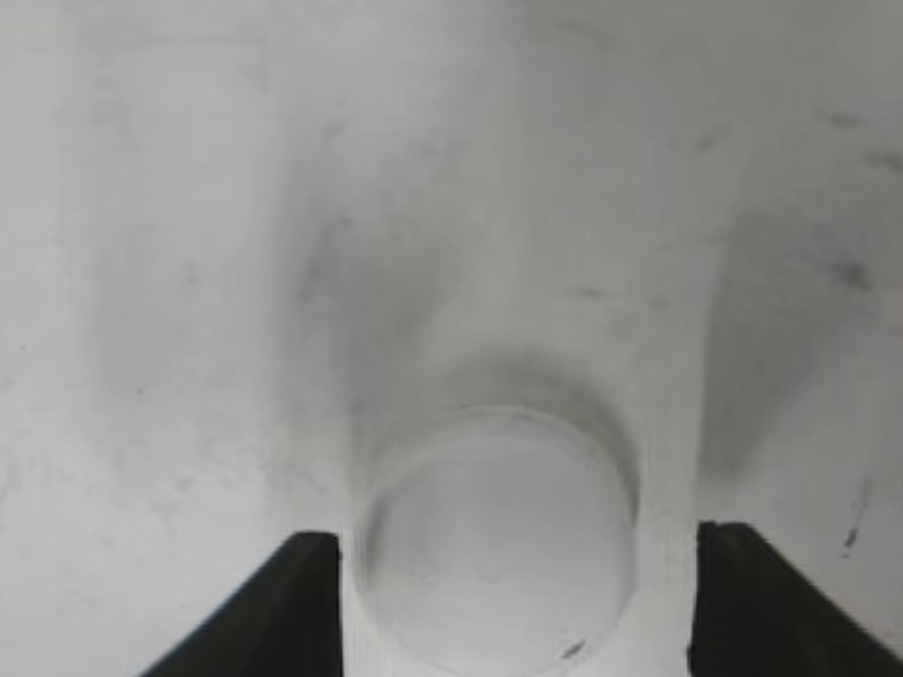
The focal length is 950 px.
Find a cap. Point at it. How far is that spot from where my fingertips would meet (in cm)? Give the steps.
Where the fingertips would meet: at (518, 600), depth ~ 12.1 cm
Cap: at (495, 541), depth ~ 12.8 cm
Forward = object depth - fingertip depth = 12.8 - 12.1 = 0.7 cm
Right of the fingertips ~ -0.3 cm
Down from the fingertips ~ -0.6 cm
Straight-line distance = sqrt(forward**2 + right**2 + down**2) = sqrt(0.7**2 + (-0.3)**2 + (-0.6)**2) = 1.0 cm
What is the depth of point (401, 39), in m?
0.118
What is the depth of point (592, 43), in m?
0.117
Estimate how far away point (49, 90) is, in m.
0.121
